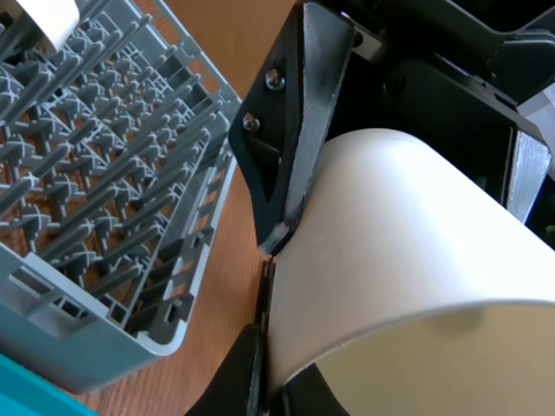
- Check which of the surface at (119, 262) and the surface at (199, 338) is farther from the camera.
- The surface at (199, 338), by depth.
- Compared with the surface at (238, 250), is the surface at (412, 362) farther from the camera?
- no
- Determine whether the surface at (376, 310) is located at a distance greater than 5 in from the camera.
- no
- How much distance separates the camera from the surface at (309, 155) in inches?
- I'd say 4.2 in.
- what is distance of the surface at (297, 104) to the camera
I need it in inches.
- 4.4 in from the camera.
